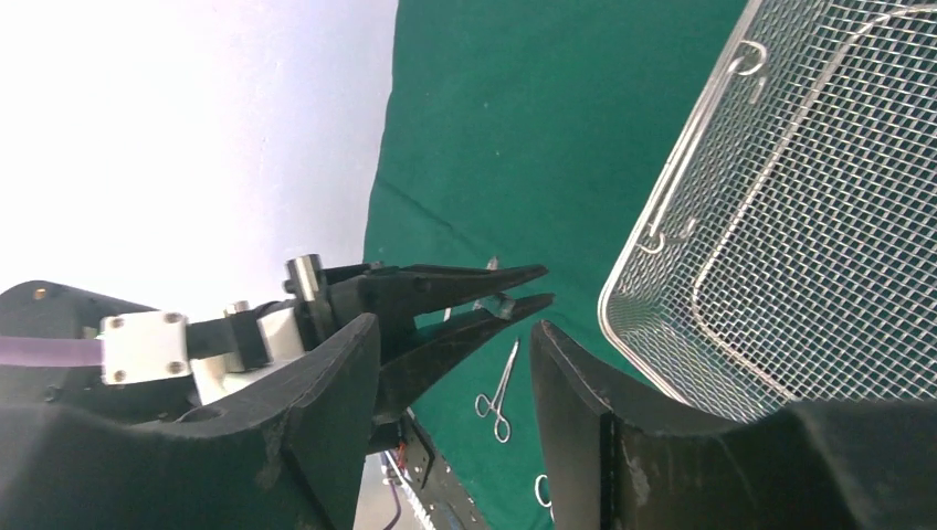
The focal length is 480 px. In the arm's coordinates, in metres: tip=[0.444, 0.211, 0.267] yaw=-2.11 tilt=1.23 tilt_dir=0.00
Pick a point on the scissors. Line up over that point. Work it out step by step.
Scissors: at (490, 405)
Going straight down, the gripper lands at: (785, 315)
Offset right in the picture ~ -0.313 m
Offset up in the picture ~ -0.112 m
Picture right, in the arm's axes = (cos(yaw), sin(yaw)) = (cos(-2.11), sin(-2.11)) = (-0.513, -0.858)
Picture up, in the arm's axes = (-sin(yaw), cos(yaw)) = (0.858, -0.513)
Move = offset right * picture right + offset up * picture up = -0.313 * (-0.513, -0.858) + (-0.112) * (0.858, -0.513) = (0.064, 0.326) m
Goal = tip + move = (0.444, 0.211) + (0.064, 0.326) = (0.508, 0.537) m
Distance to move = sqrt(0.064**2 + 0.326**2) = 0.332 m
Lined up to begin with (within 0.02 m)? 0.332 >= 0.02, so no
